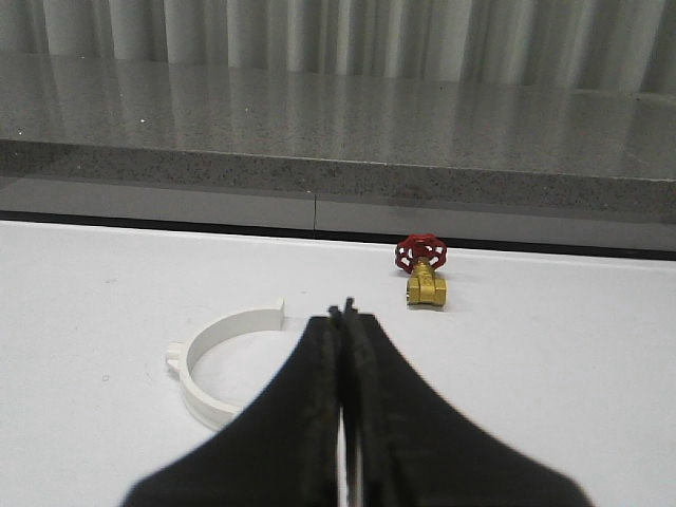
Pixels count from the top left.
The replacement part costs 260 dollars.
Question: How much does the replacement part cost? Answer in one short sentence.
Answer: The replacement part costs 260 dollars.

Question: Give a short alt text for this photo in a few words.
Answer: Dark gripper over a table with two objects

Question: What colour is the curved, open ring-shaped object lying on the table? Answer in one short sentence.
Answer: The curved object is white.

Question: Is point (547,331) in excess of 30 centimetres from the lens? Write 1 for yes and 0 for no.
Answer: 1

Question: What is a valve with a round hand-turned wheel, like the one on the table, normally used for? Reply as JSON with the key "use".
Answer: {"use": "controlling or shutting off the flow of a fluid through a pipe"}

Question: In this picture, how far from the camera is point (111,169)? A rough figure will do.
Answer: About 58 centimetres from the camera.

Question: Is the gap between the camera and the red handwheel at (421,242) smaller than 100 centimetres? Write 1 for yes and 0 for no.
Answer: 1

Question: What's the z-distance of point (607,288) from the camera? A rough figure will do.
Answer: Roughly 53 centimetres from the viewpoint.

